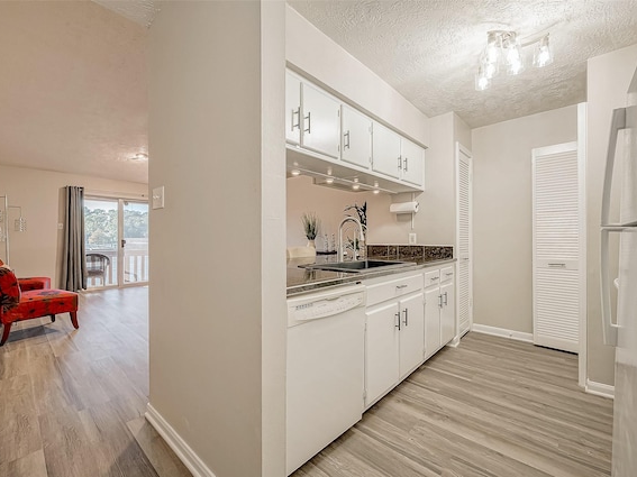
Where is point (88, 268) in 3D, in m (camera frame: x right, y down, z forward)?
(-4.89, 0.64, 5.83)

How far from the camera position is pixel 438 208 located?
310 centimetres

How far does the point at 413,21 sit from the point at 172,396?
2.57 metres

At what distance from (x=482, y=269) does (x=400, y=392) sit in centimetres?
205

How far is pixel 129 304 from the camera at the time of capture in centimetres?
459

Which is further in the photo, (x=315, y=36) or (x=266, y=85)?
(x=315, y=36)

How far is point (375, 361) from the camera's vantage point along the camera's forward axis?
5.84 feet

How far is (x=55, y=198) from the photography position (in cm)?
531

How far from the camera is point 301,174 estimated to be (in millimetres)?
2285

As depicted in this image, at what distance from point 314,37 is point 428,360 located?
106 inches

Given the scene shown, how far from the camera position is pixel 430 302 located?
248 centimetres

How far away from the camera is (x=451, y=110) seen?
3.00 m

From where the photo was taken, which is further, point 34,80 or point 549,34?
point 34,80

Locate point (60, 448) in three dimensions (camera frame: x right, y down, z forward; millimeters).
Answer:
(-1344, 1090, 1423)

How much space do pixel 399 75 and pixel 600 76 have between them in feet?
4.63

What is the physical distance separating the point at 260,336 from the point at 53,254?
6561mm

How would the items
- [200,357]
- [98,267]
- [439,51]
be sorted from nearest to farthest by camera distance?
[200,357] → [439,51] → [98,267]

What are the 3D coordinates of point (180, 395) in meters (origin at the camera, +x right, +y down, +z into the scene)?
(-0.71, 0.80, 1.43)

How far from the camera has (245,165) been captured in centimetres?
106

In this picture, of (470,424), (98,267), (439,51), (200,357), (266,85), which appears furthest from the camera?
(98,267)

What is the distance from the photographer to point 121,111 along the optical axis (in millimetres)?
2954

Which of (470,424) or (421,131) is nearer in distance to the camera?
(470,424)

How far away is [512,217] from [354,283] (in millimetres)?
2588
